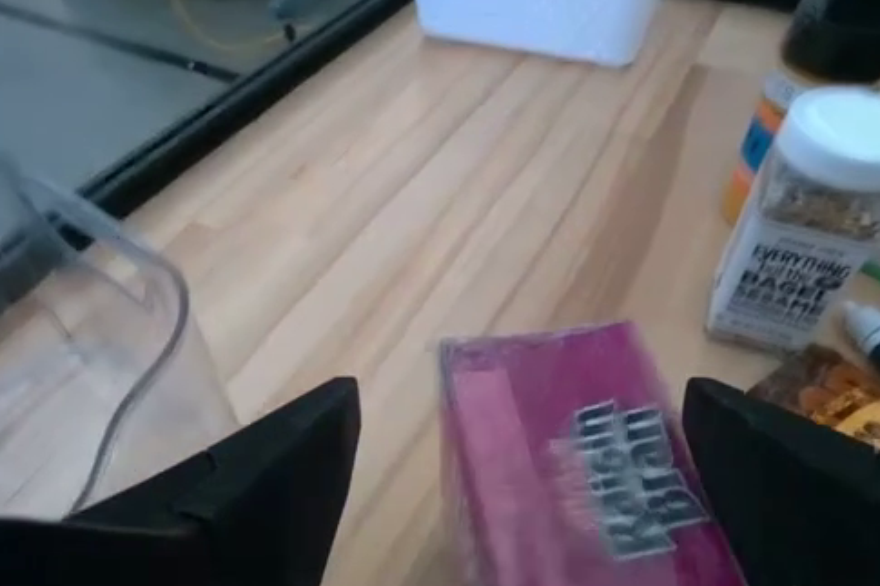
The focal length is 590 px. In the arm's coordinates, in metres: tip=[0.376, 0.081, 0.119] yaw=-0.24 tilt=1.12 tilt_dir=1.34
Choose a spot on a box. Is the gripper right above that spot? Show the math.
Box: pixel (586, 465)
Spot straight below the gripper: (525, 431)
Offset right in the image ≈ 0.012 m
Offset up in the image ≈ -0.007 m
Image right, in the arm's axes = (cos(yaw), sin(yaw)) = (cos(-0.24), sin(-0.24)) = (0.971, -0.238)
Image up, in the arm's axes = (-sin(yaw), cos(yaw)) = (0.238, 0.971)
Move = offset right × image right + offset up × image up = 0.012 × (0.971, -0.238) + (-0.007) × (0.238, 0.971) = (0.010, -0.010) m
New position = tip + move = (0.376, 0.081) + (0.010, -0.010) = (0.386, 0.071) m
Length of the move = √(0.010² + (-0.010)²) = 0.014 m
Lined up (within 0.02 m)? 0.014 < 0.02, so yes
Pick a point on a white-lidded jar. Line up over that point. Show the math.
White-lidded jar: pixel (813, 211)
Spot straight below the gripper: (525, 431)
Offset right in the image ≈ 0.109 m
Offset up in the image ≈ 0.105 m
Image right, in the arm's axes = (cos(yaw), sin(yaw)) = (cos(-0.24), sin(-0.24)) = (0.971, -0.238)
Image up, in the arm's axes = (-sin(yaw), cos(yaw)) = (0.238, 0.971)
Move = offset right × image right + offset up × image up = 0.109 × (0.971, -0.238) + 0.105 × (0.238, 0.971) = (0.131, 0.076) m
New position = tip + move = (0.376, 0.081) + (0.131, 0.076) = (0.507, 0.157) m
Length of the move = √(0.131² + 0.076²) = 0.151 m
Lined up before the move (within 0.02 m)? 0.151 ≥ 0.02, so no
